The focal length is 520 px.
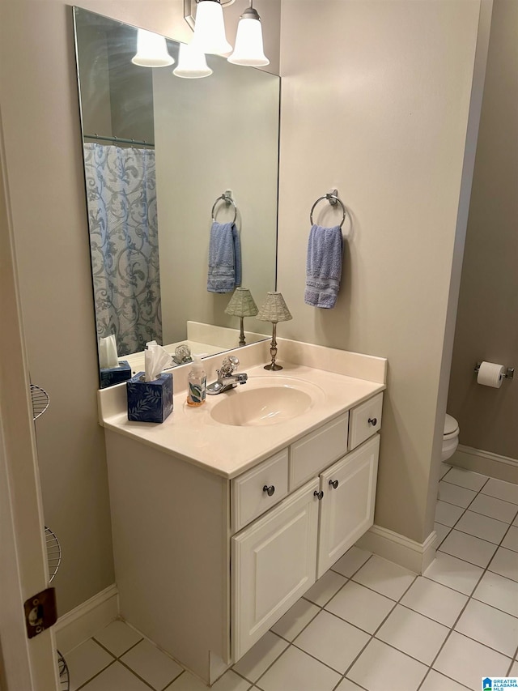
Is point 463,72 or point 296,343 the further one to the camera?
point 296,343

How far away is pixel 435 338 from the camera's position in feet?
6.32

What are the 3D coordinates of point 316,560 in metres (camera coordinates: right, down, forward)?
(0.21, 0.76, 1.86)

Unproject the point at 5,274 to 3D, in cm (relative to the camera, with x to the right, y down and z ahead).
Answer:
(-30, -8, 61)

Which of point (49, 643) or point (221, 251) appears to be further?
point (221, 251)

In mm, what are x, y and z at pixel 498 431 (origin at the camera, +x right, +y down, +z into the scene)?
(1318, 471, 2861)

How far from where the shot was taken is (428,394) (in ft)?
6.55

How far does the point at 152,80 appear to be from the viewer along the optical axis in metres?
1.72

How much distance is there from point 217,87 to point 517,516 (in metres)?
2.40

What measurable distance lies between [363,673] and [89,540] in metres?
1.01

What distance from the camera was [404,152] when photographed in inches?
74.1

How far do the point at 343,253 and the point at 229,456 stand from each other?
102 cm

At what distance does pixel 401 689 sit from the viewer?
163 cm

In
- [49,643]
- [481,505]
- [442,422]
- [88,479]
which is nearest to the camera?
[49,643]

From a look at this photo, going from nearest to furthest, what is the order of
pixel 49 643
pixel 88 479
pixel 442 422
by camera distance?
pixel 49 643 < pixel 88 479 < pixel 442 422

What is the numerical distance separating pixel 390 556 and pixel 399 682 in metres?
0.62

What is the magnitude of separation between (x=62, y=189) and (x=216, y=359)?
2.89 ft

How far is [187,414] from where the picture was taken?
1.75 meters

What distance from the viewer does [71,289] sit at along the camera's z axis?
5.18ft

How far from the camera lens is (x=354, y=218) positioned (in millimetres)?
2043

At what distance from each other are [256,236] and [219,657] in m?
1.58

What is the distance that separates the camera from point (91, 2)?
1475 millimetres

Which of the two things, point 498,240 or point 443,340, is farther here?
point 498,240
